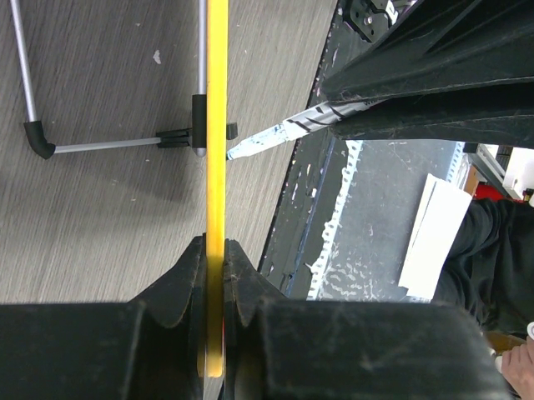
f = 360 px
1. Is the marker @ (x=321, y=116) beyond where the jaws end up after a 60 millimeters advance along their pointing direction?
No
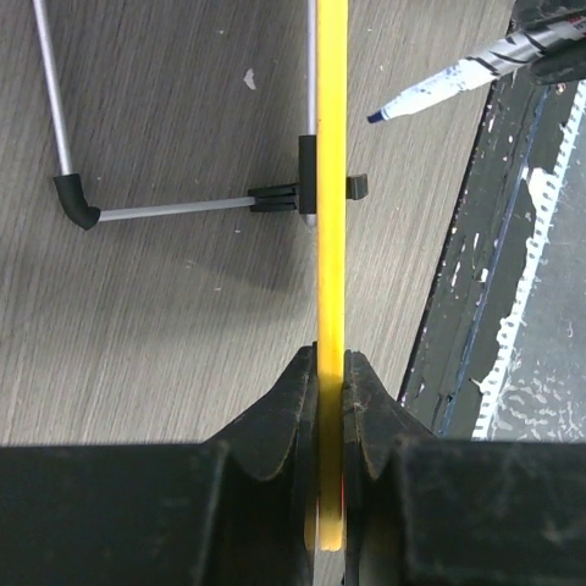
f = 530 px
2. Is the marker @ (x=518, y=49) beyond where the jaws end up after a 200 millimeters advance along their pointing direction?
No
